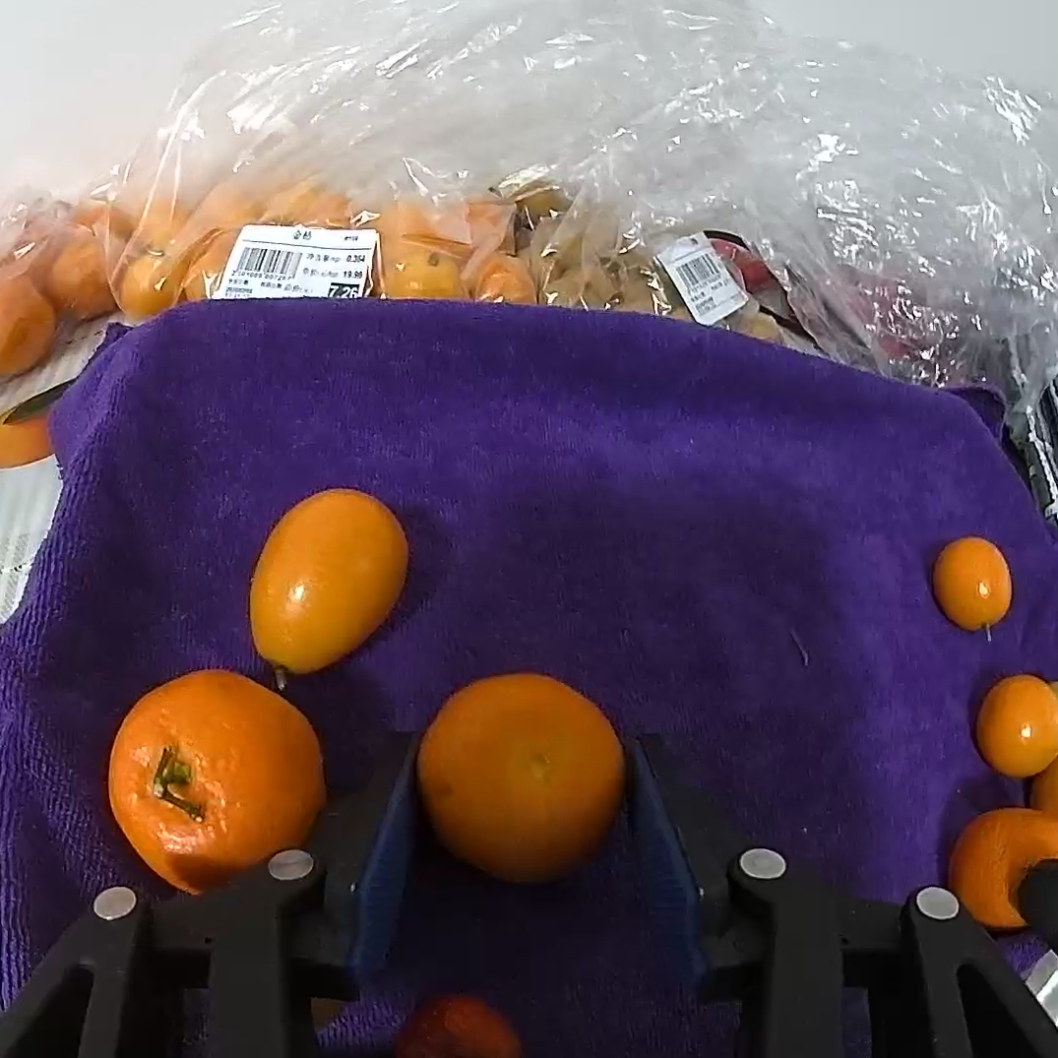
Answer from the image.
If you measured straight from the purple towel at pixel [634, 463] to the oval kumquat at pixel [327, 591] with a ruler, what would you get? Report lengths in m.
Close to 0.110 m.
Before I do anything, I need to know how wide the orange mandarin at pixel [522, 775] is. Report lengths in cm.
Just about 3.8 cm.
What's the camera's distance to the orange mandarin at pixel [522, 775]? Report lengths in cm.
Estimated at 9.9 cm.
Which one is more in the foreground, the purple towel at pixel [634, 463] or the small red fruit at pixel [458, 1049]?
The small red fruit is closer to the camera.
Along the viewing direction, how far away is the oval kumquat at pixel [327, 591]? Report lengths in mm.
Somewhere near 119 mm.
